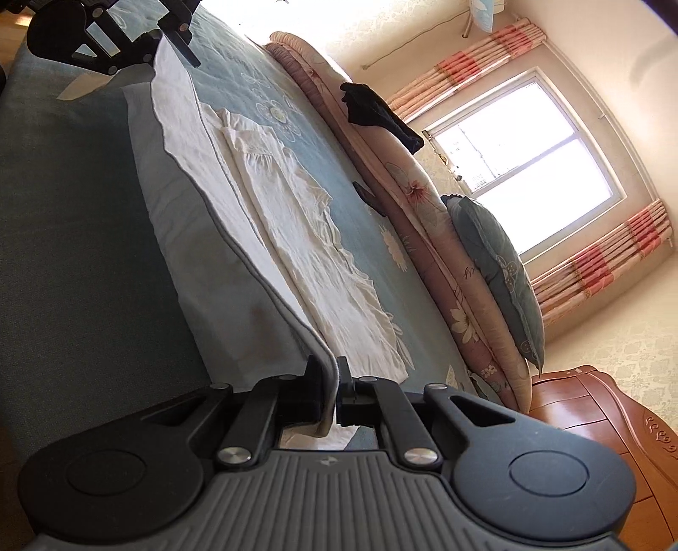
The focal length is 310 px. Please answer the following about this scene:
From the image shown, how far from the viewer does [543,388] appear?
1320 millimetres

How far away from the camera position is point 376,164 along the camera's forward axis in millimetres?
1048

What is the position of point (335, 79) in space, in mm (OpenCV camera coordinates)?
(31, -830, 1036)

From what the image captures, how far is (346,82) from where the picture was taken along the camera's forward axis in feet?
3.186

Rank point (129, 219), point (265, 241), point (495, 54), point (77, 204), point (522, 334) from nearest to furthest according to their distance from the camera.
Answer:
1. point (77, 204)
2. point (129, 219)
3. point (265, 241)
4. point (522, 334)
5. point (495, 54)

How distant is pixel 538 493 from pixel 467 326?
107.1 centimetres

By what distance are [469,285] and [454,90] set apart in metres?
2.184

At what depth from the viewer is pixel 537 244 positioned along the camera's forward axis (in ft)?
7.223

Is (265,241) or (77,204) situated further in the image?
(265,241)

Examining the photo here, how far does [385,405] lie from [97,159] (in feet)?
0.909

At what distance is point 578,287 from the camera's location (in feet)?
6.241

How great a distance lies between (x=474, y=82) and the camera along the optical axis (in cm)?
214.2

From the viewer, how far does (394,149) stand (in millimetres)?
1023

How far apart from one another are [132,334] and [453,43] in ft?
10.788

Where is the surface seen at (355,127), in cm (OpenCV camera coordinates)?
(10.2, -59.9, 104.6)

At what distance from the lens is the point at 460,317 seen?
3.317 feet

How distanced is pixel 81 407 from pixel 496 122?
3092 millimetres

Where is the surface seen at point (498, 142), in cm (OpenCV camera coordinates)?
(150.2, -131.3, 226.3)

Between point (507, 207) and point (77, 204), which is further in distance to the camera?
point (507, 207)

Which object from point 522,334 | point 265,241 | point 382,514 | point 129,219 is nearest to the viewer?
point 382,514

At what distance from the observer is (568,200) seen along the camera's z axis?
6.730 feet

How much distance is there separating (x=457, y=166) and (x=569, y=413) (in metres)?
2.176

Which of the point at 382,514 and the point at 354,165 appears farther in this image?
the point at 354,165
